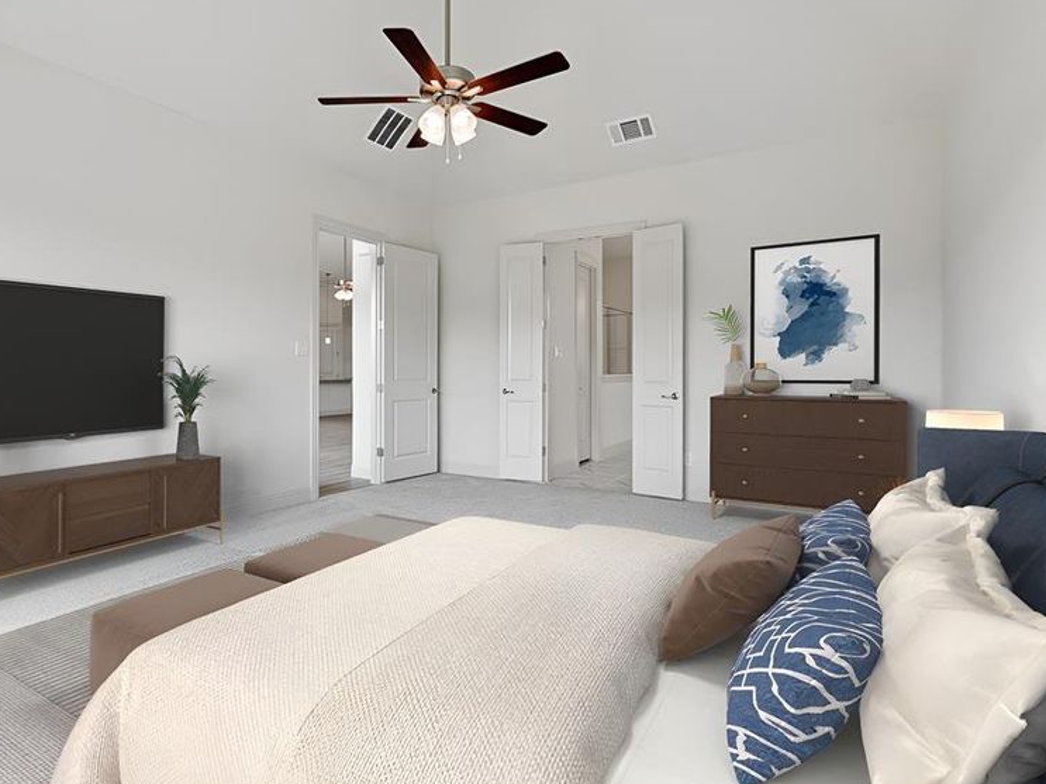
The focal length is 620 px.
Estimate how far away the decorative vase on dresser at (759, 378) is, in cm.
489.1
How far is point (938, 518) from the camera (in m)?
1.521
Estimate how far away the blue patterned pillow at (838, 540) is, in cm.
157.8
